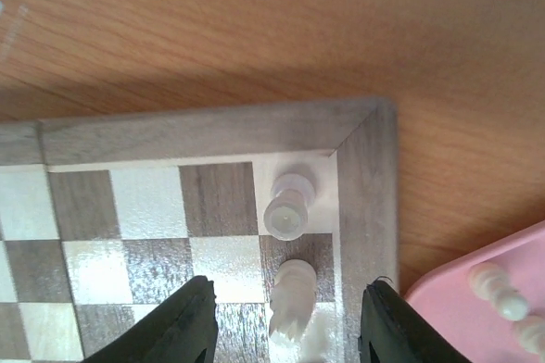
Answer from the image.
**Question:** I'm aiming for the pink tray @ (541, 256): left or right from here?
**Answer:** Right for the pink tray.

**Question:** would 13 cm of forward travel leave the gripper short of the pink tray
**Answer:** No.

